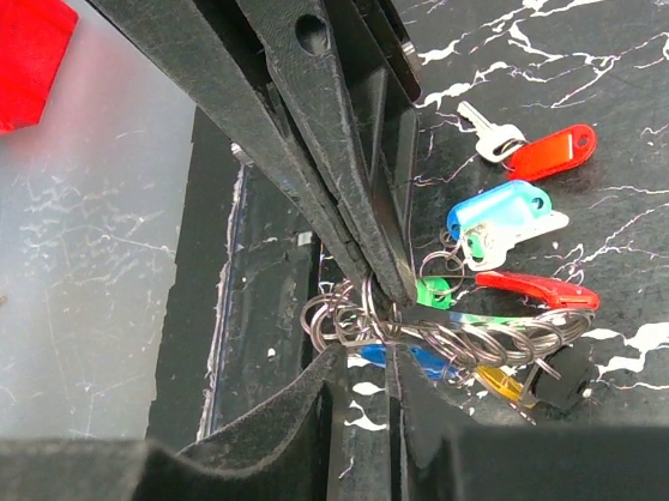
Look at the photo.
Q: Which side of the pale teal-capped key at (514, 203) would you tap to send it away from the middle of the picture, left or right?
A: Left
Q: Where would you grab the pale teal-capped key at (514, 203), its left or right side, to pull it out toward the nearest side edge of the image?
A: Right
